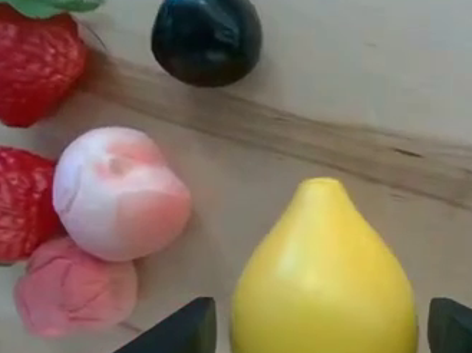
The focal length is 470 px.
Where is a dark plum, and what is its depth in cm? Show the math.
Pixel: (205, 27)
Edge pixels: (151, 34), (261, 34)
Apparent span = 261 − 151 = 110 px
Physical span ≈ 2.6 cm
Depth = focal length × physical span / apparent span = 470 × 2.6 / 110 = 11.1 cm
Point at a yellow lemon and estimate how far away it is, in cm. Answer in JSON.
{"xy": [323, 314], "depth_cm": 9.6}
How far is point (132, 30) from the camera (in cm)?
12.6
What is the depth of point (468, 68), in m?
0.11
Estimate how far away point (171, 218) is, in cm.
11.4
